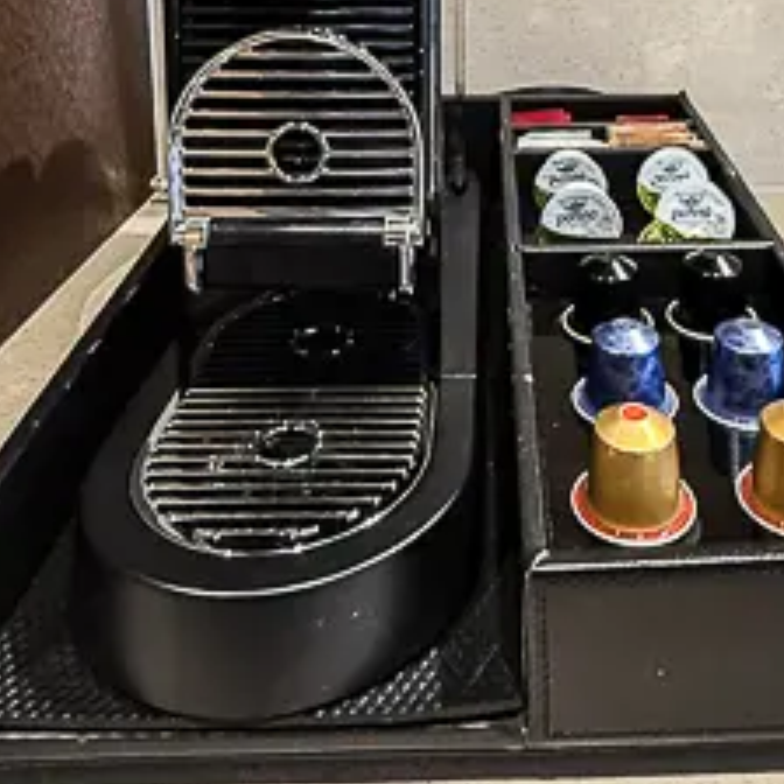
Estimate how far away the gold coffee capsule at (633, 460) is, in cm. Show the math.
Endpoints: (633, 402), (633, 533)
Actual span ≈ 4.6 cm
Span in the image = 533 - 402 = 131 px
Focal length ≈ 1420 px
Distance = focal length · actual span / span in the image = 1420 · 4.6 / 131 = 49.9 cm
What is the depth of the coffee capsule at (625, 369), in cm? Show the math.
Endpoints: (594, 327), (675, 415)
Actual span ≈ 5.1 cm
Span in the image = √((675 - 594)² + (415 - 327)²) = 120 px
Distance = focal length · actual span / span in the image = 1420 · 5.1 / 120 = 60.3 cm
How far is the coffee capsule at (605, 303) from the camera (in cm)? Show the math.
Endpoints: (585, 256), (585, 370)
Actual span ≈ 5.9 cm
Span in the image = 370 - 256 = 114 px
Distance = focal length · actual span / span in the image = 1420 · 5.9 / 114 = 73.5 cm
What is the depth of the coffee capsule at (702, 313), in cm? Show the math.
Endpoints: (726, 250), (689, 376)
Actual span ≈ 6.5 cm
Span in the image = √((726 - 689)² + (376 - 250)²) = 131 px
Distance = focal length · actual span / span in the image = 1420 · 6.5 / 131 = 70.5 cm
